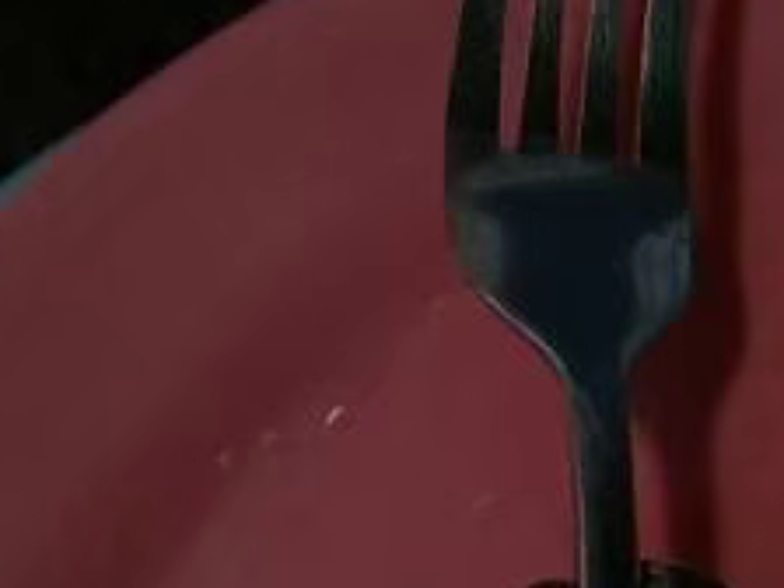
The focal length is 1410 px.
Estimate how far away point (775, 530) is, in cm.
12.2
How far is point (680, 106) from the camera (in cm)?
13.2
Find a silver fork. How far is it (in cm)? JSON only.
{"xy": [575, 232], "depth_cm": 11.7}
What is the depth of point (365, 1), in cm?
14.4
